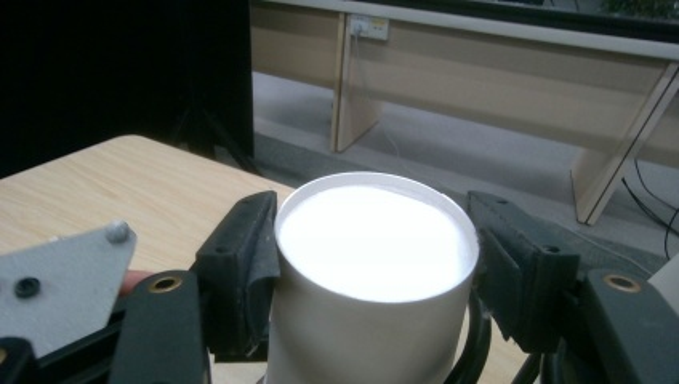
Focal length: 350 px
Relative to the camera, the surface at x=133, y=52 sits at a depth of 1.3 m.
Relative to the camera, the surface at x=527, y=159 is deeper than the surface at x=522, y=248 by 1.8 m.
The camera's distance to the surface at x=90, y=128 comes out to 1.3 m.
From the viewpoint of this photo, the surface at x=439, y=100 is 1.5 m away.
